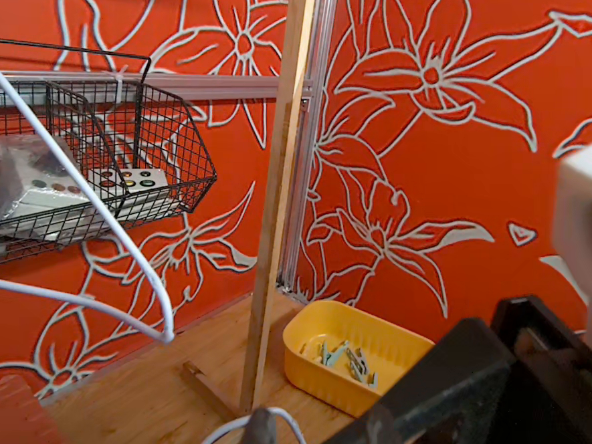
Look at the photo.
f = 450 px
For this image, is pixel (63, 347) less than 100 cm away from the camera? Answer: yes
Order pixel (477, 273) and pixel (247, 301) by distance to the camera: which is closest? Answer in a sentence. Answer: Weighing pixel (477, 273) against pixel (247, 301) for camera distance, the nearer is pixel (477, 273).
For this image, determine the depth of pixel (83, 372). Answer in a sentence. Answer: Measured from the camera, pixel (83, 372) is 69.9 cm away.
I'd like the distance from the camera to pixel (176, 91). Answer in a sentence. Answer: Looking through the camera, pixel (176, 91) is about 62.7 cm away.
